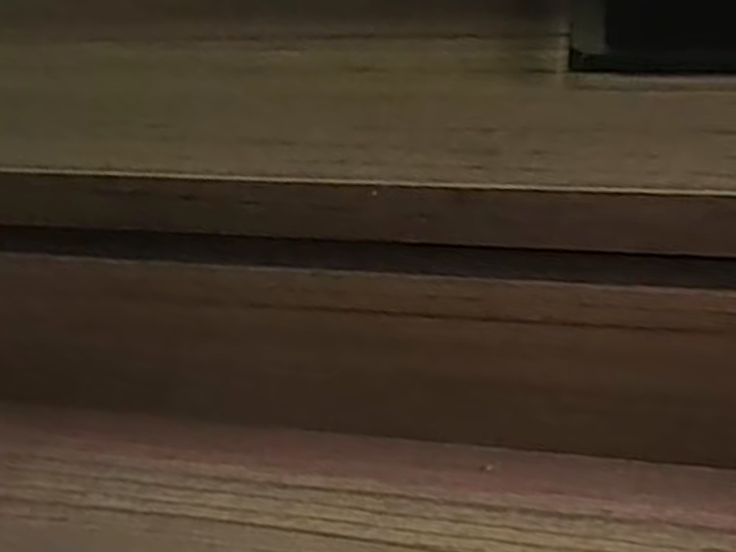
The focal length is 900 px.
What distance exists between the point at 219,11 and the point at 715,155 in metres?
0.239

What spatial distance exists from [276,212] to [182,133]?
5.2cm

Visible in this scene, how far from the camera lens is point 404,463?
1.387 feet

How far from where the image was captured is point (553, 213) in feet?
0.987

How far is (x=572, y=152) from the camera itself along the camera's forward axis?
313 mm

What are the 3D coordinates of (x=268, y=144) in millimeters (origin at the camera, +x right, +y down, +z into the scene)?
(-37, -49, 336)

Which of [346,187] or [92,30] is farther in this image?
[92,30]

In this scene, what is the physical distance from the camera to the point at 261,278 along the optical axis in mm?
375

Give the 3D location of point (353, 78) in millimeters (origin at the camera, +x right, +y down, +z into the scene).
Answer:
(-6, -80, 365)

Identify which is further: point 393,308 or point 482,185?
point 393,308

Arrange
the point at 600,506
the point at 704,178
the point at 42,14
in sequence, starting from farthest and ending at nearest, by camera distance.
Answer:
the point at 42,14 → the point at 600,506 → the point at 704,178

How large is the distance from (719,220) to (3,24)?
344 millimetres

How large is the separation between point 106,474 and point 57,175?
0.166 m

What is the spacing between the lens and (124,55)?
0.401 meters

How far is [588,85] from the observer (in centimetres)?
34.1

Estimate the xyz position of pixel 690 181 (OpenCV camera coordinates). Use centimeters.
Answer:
(10.6, -3.1, 29.2)

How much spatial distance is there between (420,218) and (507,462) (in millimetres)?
152

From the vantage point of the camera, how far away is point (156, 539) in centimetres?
40.8

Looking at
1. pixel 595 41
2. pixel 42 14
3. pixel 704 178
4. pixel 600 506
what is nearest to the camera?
pixel 704 178

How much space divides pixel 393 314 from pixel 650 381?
113 mm

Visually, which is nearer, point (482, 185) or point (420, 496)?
point (482, 185)

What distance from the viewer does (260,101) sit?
35.9cm

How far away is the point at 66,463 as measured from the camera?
1.454 feet
